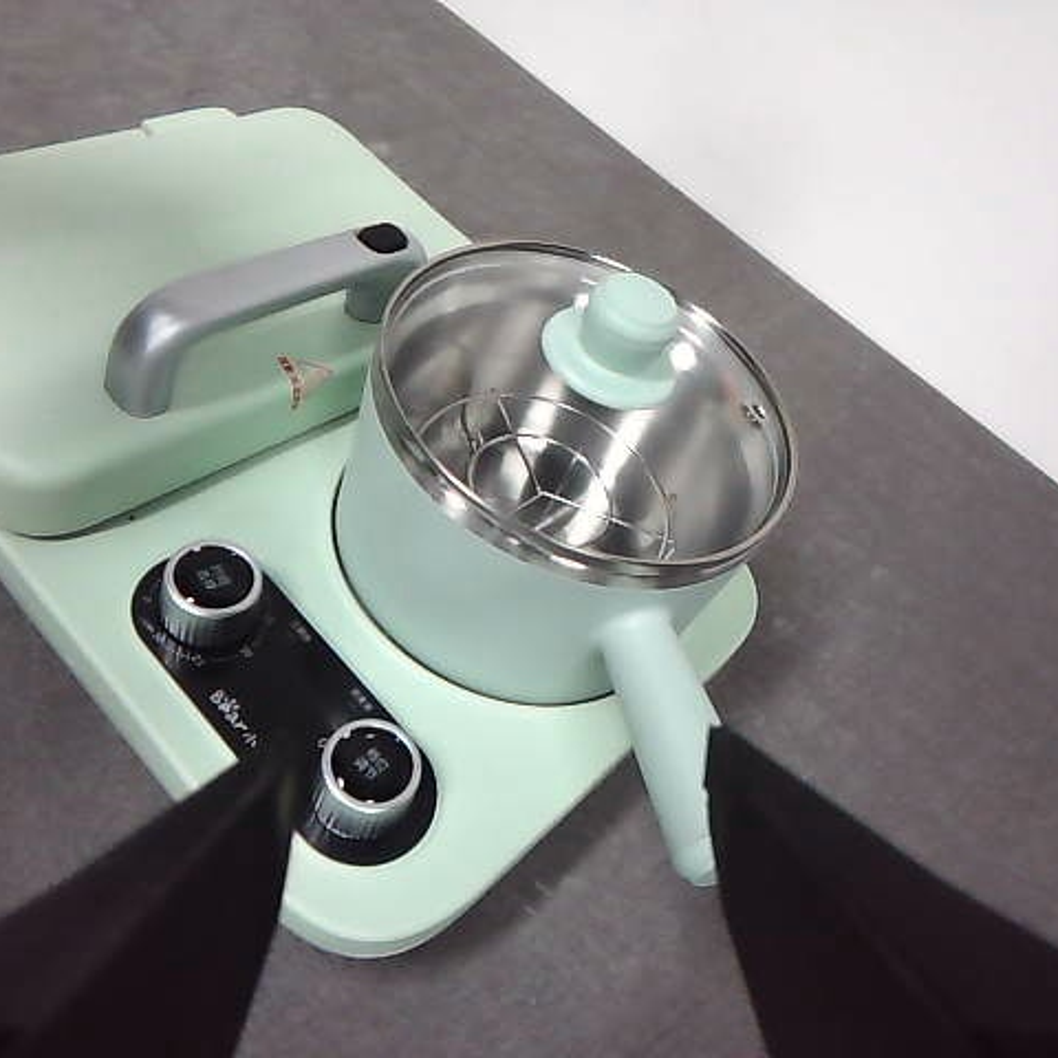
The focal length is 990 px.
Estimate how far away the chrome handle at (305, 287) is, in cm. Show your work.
Real size ≈ 13.4 cm
Edges: (106, 373), (416, 240)
Apparent size = √((416 − 106)² + (373 − 240)²) = 337 px
Depth = focal length × real size ÷ apparent size = 990 × 13.4 ÷ 337 = 39.4 cm
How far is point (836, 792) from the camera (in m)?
0.46
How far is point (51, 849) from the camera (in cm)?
34.3
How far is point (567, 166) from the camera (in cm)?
73.6
